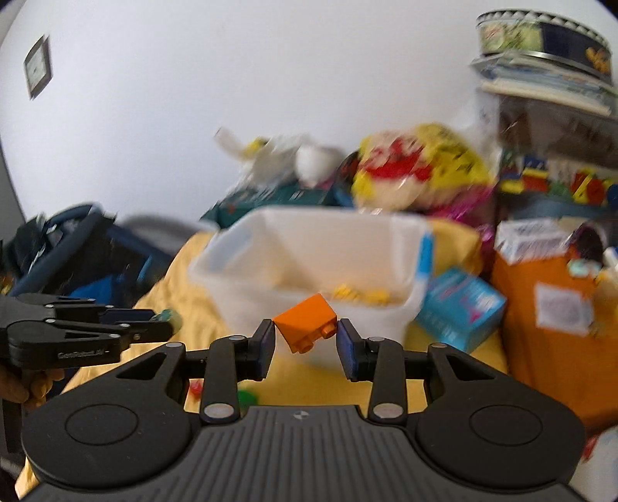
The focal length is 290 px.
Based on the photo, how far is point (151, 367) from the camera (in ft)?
0.25

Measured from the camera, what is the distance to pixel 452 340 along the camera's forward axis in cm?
31.8

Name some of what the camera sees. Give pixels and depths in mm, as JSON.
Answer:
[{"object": "bin", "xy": [232, 270], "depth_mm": 401}, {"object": "orange brick", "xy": [307, 321], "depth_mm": 132}, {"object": "blue box", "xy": [462, 309], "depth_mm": 311}, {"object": "orange box", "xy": [549, 321], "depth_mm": 219}]

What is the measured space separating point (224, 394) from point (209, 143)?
840mm

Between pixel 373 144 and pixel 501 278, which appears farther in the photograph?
pixel 373 144

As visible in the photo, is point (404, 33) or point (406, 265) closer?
point (406, 265)

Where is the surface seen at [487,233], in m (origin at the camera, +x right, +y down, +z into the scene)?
(0.296, -0.042, 0.406)

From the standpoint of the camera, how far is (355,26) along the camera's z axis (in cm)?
48.4

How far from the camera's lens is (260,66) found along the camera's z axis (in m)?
0.60

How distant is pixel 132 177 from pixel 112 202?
21.7cm

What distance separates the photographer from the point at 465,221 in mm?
452

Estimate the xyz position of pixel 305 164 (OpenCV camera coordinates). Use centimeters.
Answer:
(-0.4, -20.8, 60.9)

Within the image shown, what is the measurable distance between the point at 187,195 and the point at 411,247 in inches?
31.16

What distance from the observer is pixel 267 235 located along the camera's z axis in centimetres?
45.2

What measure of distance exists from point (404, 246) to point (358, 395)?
0.649 ft

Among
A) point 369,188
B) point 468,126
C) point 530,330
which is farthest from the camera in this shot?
point 468,126

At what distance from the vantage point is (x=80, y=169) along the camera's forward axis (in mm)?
963

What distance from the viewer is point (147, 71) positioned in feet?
2.13
